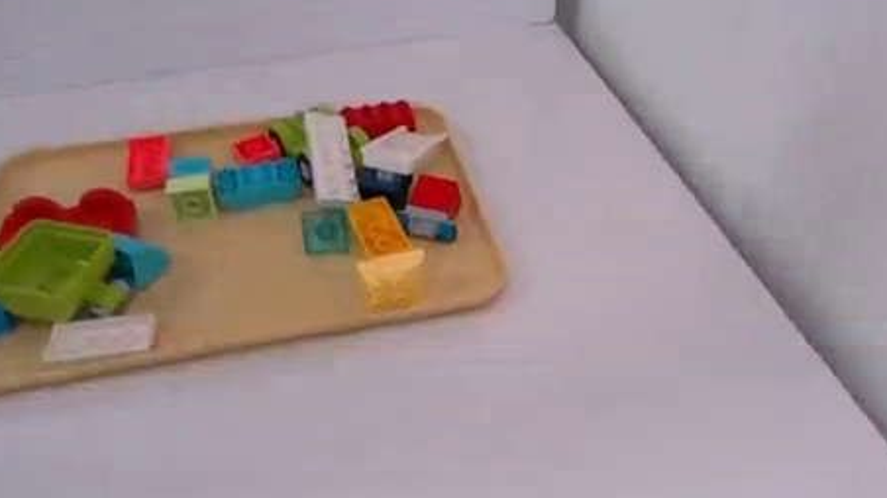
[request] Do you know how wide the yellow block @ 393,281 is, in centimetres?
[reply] 4.2 cm
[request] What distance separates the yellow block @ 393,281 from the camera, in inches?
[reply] 20.8 in
